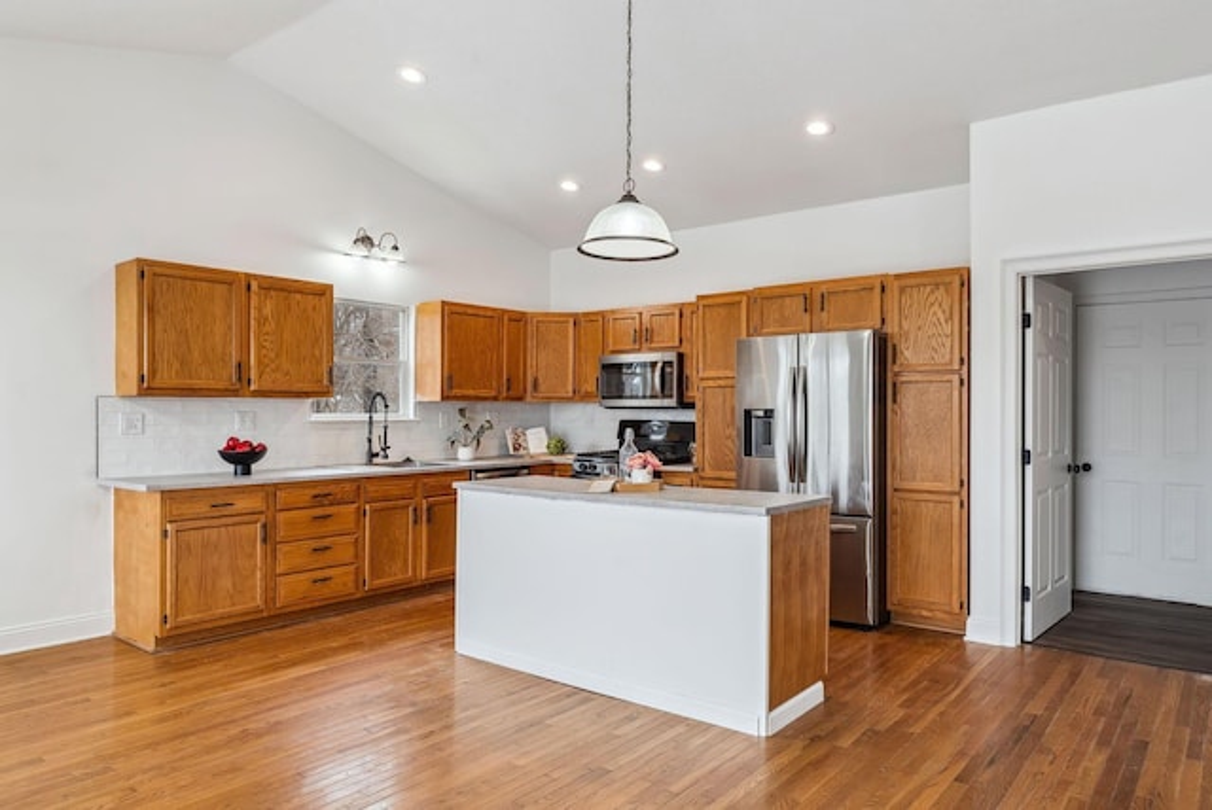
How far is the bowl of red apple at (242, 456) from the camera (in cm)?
494.5
